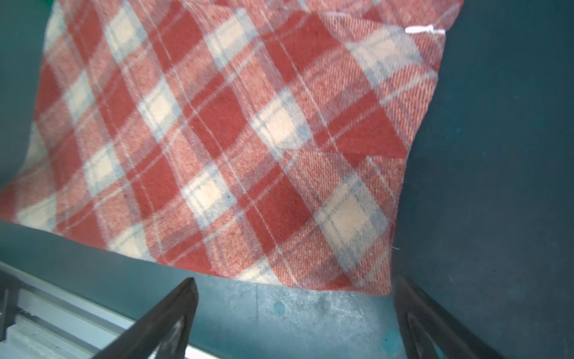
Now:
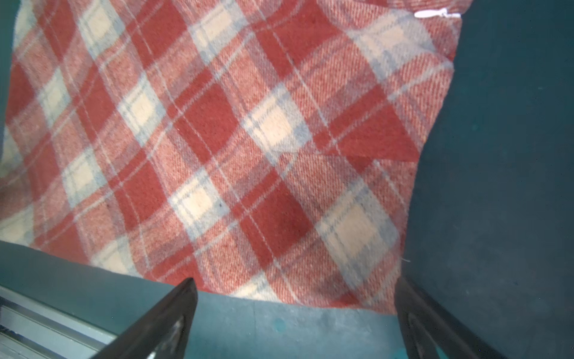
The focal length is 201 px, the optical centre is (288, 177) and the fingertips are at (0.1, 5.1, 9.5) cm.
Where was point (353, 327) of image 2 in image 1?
[347, 310]
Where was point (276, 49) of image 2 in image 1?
[283, 57]
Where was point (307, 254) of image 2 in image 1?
[306, 241]
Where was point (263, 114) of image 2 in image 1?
[270, 114]
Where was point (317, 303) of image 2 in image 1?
[314, 285]
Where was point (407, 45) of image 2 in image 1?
[397, 56]
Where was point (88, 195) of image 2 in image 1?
[107, 185]
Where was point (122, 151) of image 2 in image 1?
[140, 146]
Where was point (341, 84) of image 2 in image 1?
[339, 89]
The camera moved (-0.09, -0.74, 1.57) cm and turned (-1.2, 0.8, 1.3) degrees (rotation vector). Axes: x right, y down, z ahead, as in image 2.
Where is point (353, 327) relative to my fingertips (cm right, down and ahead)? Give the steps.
Match in image 1: (347, 310)
Lens distortion: small
Corrected for the turn = (347, 310) rotated by (1.2, -0.8, -1.3) degrees = (346, 302)
Shift in y = 302 - 327 = -25 px
Pixels from centre = 302 - 177 = 125 px
Depth = (focal length * move down - pixels from centre * move ahead) / shift = (201 * (-0.74) - 125 * 1.57) / (-25) = (-148.74 - 196.25) / (-25) = -344.99 / (-25) = 13.8 cm
Right of the camera ~ 4.4 cm
Down from the camera ~ 9.6 cm
Offset = (right, down, depth) - fingertips = (4.4, 9.6, 13.8) - (0.1, 5.1, 9.5) = (4.3, 4.5, 4.3) cm
Between the fingers? no
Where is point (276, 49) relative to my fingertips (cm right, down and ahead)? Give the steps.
Match in image 1: (283, 57)
Lens distortion: small
Corrected for the turn = (283, 57) rotated by (1.2, -0.8, -1.3) degrees = (277, 51)
Shift in y = 51 - 49 = 2 px, too small to triangulate
Estimated depth ~ 13.9 cm
Right of the camera ~ -0.9 cm
Down from the camera ~ -8.2 cm
Offset = (right, down, depth) - fingertips = (-0.9, -8.2, 13.9) - (0.1, 5.1, 9.5) = (-1.0, -13.3, 4.4) cm
Between the fingers? no
